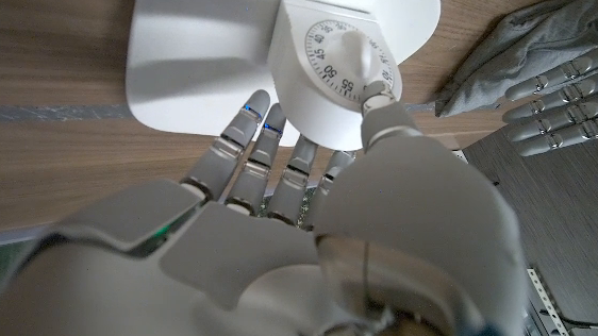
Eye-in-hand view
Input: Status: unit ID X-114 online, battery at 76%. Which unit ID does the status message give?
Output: The status message gives the unit ID as X-114.
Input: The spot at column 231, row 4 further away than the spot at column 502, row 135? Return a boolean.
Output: false
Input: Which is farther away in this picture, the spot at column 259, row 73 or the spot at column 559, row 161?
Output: the spot at column 559, row 161
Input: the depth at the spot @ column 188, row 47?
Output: around 158 millimeters
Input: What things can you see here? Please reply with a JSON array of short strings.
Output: ["robot hand", "fingers of another robot hand", "white device with a numbered dial", "grey cloth", "wood-grain surface"]
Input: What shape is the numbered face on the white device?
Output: The numbered face is round.
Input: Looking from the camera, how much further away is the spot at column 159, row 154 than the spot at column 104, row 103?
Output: around 92 millimeters
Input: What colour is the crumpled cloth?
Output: Grey.
